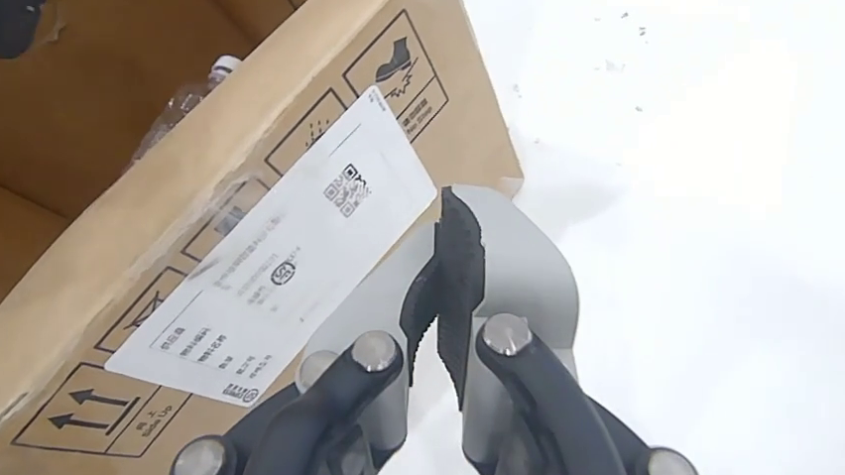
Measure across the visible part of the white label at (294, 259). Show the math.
Real size ~ 12.6 cm
Edges: (174, 388), (407, 140)
Apparent size = sqrt((407 - 174)**2 + (388 - 140)**2) = 340 px
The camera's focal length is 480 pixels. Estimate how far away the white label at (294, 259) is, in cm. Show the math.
Depth = focal length * real size / apparent size = 480 * 12.6 / 340 = 17.8 cm
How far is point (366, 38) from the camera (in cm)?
15.6
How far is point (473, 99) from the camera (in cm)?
21.0
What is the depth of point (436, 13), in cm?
17.2
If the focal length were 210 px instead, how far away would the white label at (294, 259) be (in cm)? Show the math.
Depth = focal length * real size / apparent size = 210 * 12.6 / 340 = 7.8 cm
